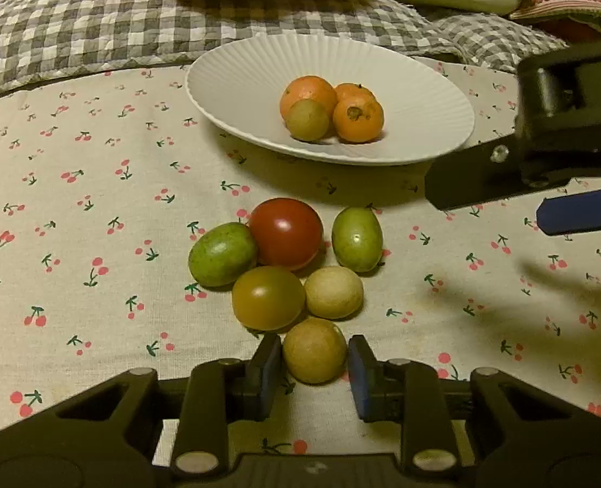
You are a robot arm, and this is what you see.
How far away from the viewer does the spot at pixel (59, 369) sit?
15 cm
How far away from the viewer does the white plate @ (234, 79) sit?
29 cm
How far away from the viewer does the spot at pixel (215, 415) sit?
8 cm
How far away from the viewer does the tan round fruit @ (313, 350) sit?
15 cm
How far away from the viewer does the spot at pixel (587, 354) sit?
18 cm
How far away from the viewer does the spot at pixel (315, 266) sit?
21 cm
